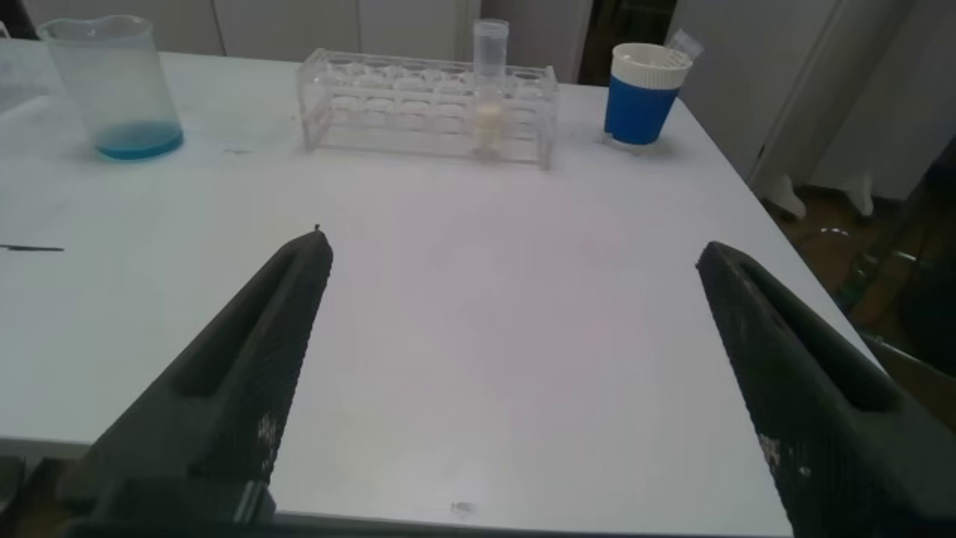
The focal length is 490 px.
Operator: Need the blue-and-white paper cup's length.
Robot: around 100mm
Operator: What's the minimum gripper opening that fits around the blue-and-white paper cup?
Robot: around 62mm
Operator: What's the distance from my viewpoint to the blue-and-white paper cup?
Robot: around 453mm
